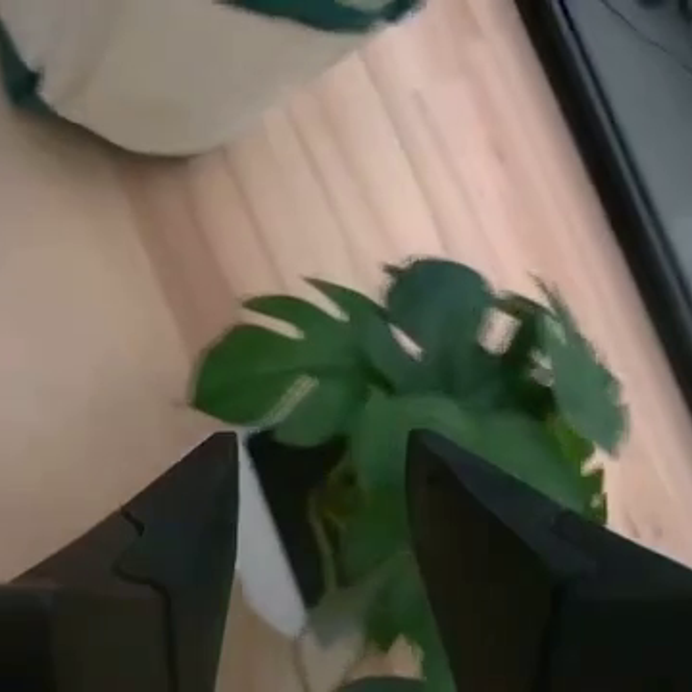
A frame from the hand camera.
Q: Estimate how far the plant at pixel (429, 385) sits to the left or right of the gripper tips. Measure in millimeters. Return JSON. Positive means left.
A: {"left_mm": -26}
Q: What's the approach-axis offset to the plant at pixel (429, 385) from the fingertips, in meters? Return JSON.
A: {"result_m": 0.032}
